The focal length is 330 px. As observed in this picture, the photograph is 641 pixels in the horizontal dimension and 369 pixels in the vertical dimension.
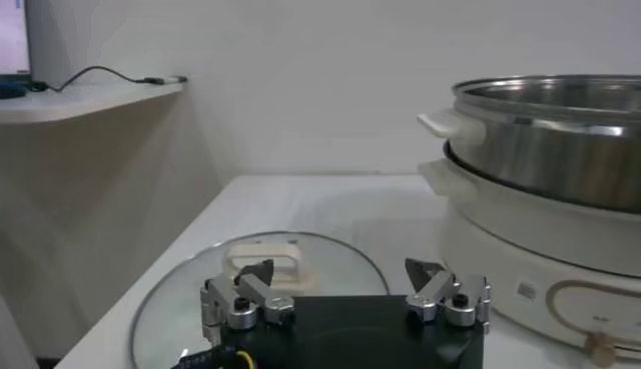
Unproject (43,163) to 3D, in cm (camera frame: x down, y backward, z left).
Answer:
(-5.8, -80.3, 69.1)

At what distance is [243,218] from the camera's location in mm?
564

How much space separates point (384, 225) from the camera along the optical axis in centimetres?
52.8

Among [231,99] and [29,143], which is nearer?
[231,99]

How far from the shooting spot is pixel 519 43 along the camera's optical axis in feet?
1.987

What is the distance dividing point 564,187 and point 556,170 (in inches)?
0.54

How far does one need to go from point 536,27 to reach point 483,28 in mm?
93

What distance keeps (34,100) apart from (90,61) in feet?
0.927

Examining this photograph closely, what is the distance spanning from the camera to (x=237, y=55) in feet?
2.188

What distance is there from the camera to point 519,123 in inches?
10.33

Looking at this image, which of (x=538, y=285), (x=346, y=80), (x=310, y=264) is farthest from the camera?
(x=346, y=80)

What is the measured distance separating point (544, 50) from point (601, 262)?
0.504m

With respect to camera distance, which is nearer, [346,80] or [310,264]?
[310,264]

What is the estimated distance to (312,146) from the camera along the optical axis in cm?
72.3

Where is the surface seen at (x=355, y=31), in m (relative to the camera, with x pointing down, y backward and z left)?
(-0.298, -0.627, -0.060)

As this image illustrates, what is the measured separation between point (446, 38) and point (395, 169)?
10.80 inches

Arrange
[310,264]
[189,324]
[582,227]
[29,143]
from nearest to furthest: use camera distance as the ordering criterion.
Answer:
[582,227] < [189,324] < [310,264] < [29,143]

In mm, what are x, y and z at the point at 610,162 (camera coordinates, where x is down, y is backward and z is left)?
(-17, -229, -201)

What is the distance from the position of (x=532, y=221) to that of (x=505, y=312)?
0.105 metres

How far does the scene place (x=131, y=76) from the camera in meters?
0.707

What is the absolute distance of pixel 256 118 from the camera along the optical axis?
71.2cm

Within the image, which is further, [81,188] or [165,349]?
[81,188]

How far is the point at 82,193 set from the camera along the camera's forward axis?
0.823 m
